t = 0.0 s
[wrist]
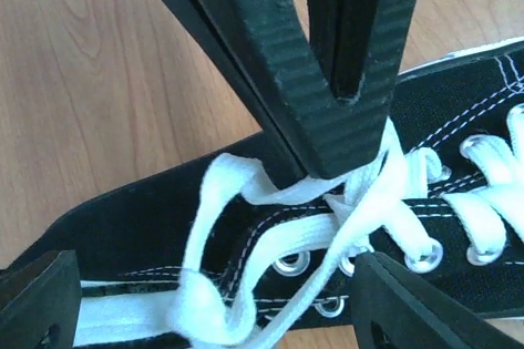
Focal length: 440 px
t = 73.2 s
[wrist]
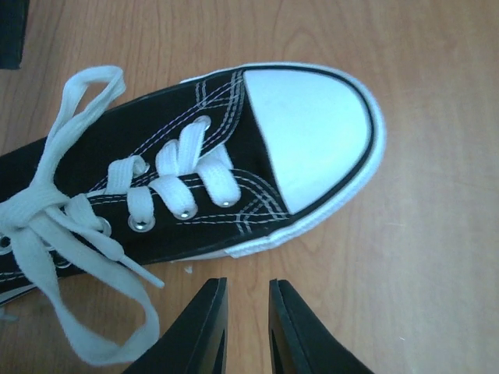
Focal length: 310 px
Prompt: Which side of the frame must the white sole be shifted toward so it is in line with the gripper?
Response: Left.

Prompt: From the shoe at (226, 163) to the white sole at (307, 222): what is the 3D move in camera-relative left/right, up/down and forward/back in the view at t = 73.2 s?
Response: 0.034 m to the right, then 0.024 m down, then 0.009 m forward.

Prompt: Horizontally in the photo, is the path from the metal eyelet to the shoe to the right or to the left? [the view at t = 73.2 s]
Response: Right.

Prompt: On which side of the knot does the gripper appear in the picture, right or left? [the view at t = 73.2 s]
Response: Right.

